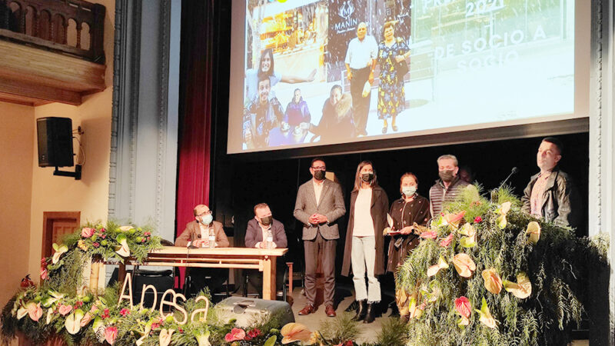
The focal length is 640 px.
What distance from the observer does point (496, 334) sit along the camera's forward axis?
2703 millimetres

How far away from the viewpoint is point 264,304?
3.34m

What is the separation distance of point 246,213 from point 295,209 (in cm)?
176

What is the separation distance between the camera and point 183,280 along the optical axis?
6.71m

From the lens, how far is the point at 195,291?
614cm

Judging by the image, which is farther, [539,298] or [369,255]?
[369,255]

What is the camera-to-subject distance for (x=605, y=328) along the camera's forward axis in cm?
345

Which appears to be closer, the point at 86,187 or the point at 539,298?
the point at 539,298

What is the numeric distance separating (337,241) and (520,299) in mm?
4572

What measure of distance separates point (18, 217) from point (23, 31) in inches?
107

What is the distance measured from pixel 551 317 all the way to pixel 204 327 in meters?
1.63

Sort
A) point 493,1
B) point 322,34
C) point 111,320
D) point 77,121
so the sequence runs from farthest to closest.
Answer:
point 77,121
point 322,34
point 493,1
point 111,320

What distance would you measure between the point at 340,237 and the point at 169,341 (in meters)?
4.11

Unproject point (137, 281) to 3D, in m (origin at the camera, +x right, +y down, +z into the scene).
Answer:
(-1.50, 0.95, 5.61)

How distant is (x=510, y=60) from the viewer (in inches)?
188

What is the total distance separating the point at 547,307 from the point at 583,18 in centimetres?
242

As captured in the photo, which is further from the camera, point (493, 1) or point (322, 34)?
point (322, 34)

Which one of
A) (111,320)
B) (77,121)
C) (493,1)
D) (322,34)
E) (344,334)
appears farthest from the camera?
(77,121)

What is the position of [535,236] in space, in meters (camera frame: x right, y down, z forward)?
(1.02, 0.28, 2.85)

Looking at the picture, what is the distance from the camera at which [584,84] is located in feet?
14.3

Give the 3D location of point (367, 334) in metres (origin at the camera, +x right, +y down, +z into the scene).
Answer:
(0.45, 1.22, 4.81)

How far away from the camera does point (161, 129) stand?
6629 mm

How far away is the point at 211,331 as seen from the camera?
311 cm
